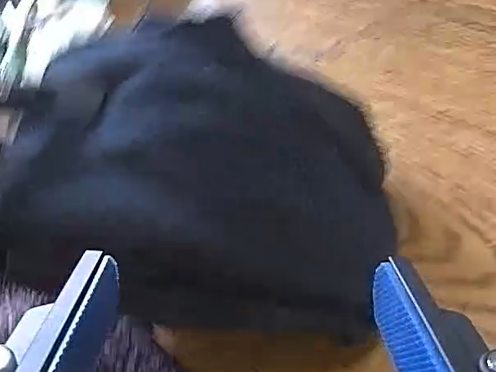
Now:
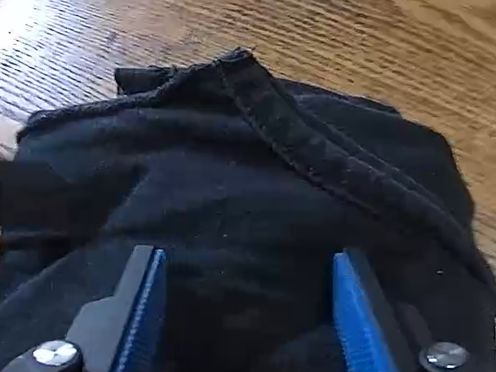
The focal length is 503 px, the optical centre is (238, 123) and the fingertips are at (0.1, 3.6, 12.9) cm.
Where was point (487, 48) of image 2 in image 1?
out of view
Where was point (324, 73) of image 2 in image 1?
[442, 66]
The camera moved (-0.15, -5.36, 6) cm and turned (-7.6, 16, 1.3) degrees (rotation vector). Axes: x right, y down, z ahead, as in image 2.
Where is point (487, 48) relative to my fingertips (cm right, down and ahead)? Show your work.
Same point in image 1: out of view, so can't triangulate
Estimated depth ~ 23.7 cm
Right of the camera ~ 13.0 cm
Down from the camera ~ -3.9 cm
Offset = (right, down, depth) - fingertips = (13.0, -3.9, 23.7) - (0.1, 3.6, 12.9) = (12.9, -7.5, 10.8) cm
Between the fingers? no
